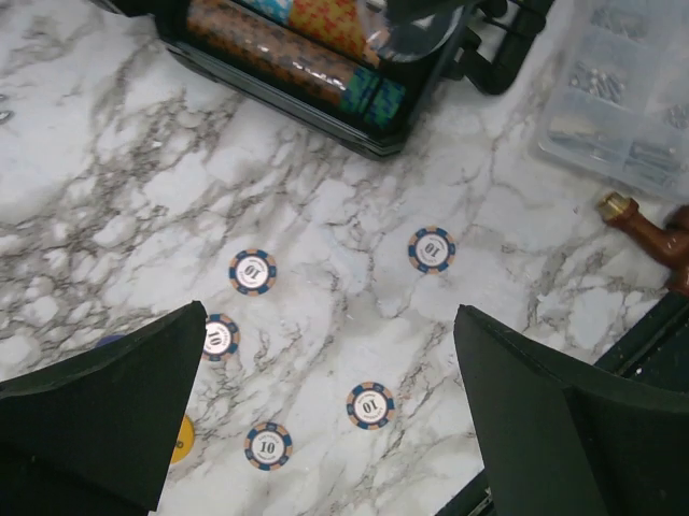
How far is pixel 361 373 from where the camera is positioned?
0.36 meters

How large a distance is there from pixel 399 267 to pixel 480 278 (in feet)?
0.23

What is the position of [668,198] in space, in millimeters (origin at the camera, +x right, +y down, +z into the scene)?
(262, -53, 340)

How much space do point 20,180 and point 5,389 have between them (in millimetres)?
375

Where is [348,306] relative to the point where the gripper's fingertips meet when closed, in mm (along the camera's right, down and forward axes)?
(7, 19, 212)

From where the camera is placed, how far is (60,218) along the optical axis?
363 mm

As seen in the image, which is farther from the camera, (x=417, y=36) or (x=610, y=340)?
(x=610, y=340)

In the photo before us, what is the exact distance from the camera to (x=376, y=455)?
35.8 centimetres

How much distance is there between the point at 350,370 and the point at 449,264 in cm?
12.4

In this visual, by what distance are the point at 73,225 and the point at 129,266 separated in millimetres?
61

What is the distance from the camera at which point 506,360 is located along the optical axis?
0.10m

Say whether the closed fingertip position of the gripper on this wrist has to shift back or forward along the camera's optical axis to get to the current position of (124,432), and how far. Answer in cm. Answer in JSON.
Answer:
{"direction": "back", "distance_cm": 5.3}

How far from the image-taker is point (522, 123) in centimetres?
36.6

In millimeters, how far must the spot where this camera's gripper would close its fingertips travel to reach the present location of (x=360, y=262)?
215

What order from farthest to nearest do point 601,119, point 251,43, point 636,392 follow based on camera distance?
point 601,119
point 251,43
point 636,392

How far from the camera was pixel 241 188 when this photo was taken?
1.194 feet

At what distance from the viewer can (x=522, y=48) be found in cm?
35.0

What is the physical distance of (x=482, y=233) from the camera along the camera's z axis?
364 mm

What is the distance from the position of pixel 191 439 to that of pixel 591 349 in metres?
0.35

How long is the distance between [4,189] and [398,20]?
0.36 metres

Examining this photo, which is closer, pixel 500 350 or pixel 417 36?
pixel 500 350

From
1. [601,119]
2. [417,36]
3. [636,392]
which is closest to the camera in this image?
[636,392]

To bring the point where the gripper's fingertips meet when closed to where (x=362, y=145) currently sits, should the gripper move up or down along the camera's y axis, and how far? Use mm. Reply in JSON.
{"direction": "up", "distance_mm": 111}

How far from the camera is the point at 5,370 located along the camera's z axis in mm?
359

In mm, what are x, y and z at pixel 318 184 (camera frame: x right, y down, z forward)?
(-25, -68, 364)

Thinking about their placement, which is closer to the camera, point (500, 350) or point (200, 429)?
point (500, 350)

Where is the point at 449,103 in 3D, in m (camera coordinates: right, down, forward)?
(0.089, -0.139, 0.366)
